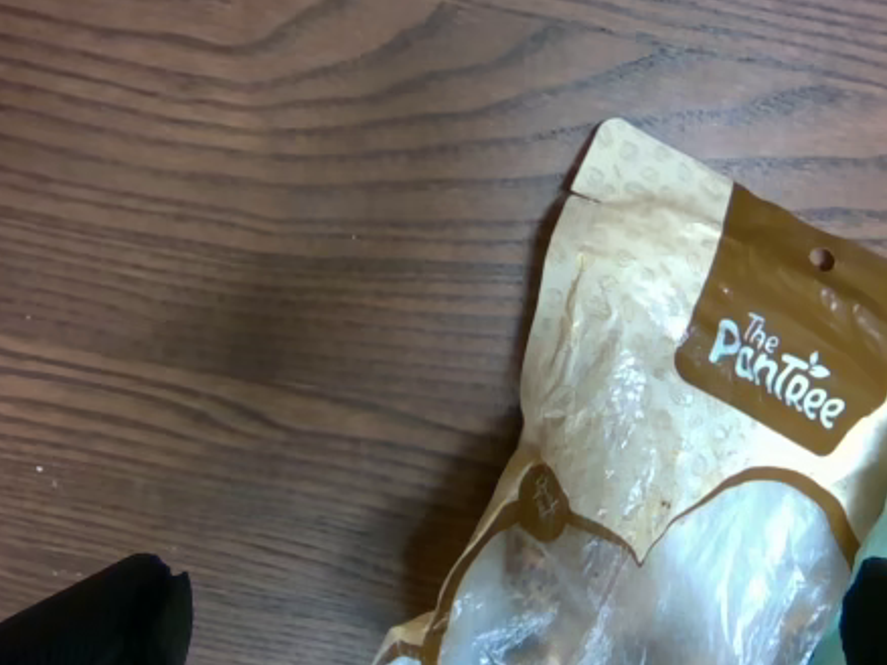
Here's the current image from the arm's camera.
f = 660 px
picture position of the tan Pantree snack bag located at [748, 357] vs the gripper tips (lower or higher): higher
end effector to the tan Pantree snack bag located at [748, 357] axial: 3.7 inches
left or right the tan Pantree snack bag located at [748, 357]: right
